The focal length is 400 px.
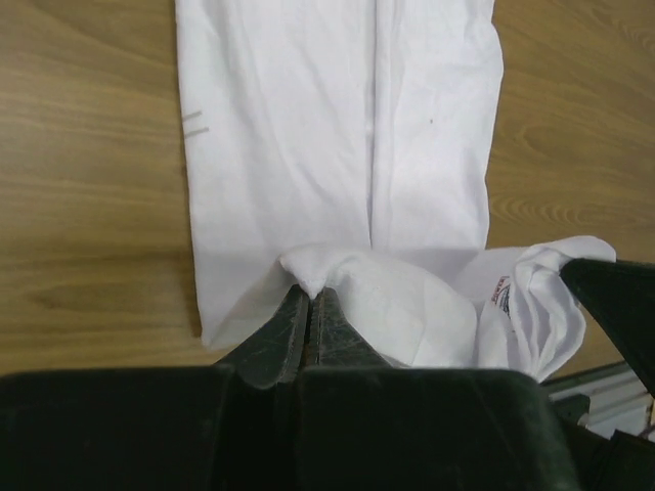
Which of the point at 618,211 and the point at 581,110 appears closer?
the point at 581,110

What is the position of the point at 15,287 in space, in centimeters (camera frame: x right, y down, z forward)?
(-14.8, 1.7, 18.6)

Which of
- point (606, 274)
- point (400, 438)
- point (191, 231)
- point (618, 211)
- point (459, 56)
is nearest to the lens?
point (400, 438)

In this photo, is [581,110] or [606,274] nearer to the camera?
[606,274]

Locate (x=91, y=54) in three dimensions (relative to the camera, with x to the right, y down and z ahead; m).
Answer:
(-0.114, -0.094, 0.189)

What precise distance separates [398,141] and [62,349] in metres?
0.245

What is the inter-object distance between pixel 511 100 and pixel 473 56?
0.063 m

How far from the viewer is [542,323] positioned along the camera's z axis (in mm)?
196

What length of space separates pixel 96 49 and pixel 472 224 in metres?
0.286

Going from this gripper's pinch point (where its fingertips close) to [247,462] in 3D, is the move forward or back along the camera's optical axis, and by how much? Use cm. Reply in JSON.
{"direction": "back", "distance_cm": 10.0}

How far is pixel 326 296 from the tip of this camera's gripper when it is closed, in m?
0.021

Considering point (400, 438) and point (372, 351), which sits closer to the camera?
point (400, 438)

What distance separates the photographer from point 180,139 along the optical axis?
21.6 centimetres

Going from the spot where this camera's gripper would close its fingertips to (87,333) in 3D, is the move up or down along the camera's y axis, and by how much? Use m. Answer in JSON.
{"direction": "down", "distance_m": 0.026}

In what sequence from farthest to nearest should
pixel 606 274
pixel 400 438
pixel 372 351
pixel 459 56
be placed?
pixel 459 56
pixel 606 274
pixel 372 351
pixel 400 438

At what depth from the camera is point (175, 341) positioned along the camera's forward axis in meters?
0.228

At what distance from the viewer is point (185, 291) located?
0.747ft

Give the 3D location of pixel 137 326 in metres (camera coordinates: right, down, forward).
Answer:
(-0.105, 0.041, 0.216)

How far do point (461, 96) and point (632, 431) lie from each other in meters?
0.604

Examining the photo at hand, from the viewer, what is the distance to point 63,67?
0.184 m

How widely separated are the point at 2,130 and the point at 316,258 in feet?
0.508

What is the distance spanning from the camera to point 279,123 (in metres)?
0.243

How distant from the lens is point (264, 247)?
0.249 m

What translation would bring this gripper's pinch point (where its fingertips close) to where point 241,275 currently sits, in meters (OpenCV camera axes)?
(-0.048, -0.001, 0.094)

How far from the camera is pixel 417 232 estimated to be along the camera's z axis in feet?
1.021

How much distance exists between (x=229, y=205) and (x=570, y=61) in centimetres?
38.0

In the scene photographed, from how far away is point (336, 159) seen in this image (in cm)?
26.7
